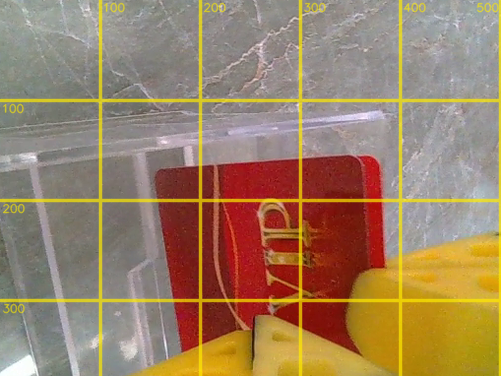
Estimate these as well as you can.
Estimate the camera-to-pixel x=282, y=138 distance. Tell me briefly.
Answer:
Roughly 6.8 inches.
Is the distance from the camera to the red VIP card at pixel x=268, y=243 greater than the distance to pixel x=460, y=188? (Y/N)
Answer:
N
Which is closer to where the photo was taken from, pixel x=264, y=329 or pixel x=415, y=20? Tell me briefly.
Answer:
Pixel x=264, y=329 sits closer.
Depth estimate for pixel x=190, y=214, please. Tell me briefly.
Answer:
The depth is 4.1 inches.
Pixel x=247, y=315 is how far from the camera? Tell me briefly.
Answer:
3.9 inches, roughly.
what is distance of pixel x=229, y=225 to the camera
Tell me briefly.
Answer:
Roughly 3.9 inches.
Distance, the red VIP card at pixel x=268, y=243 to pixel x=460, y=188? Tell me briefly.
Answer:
About 11.1 inches.
